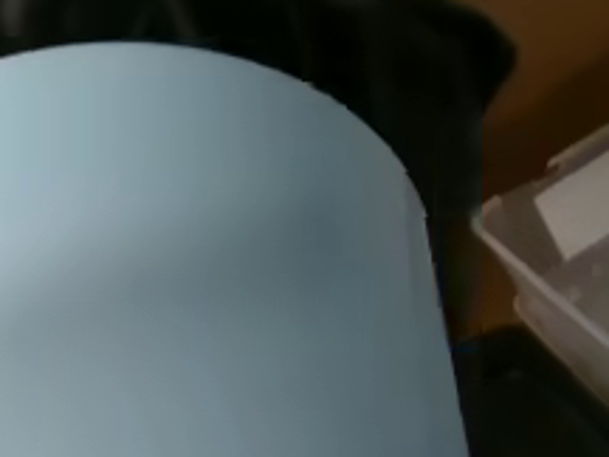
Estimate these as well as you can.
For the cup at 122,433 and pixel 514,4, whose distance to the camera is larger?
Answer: Seen from the camera, of the cup at 122,433 and pixel 514,4 the further one is pixel 514,4.
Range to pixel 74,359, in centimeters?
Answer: From the viewpoint of this photo, pixel 74,359 is 6.7 centimeters away.
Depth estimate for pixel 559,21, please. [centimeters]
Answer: From the lens, pixel 559,21 is about 102.8 centimeters away.
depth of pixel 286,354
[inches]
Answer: Pixel 286,354 is at a depth of 2.9 inches.
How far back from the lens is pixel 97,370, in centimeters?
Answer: Pixel 97,370 has a depth from the camera of 6.7 centimeters.
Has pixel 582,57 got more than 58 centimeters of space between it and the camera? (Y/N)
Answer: Y.
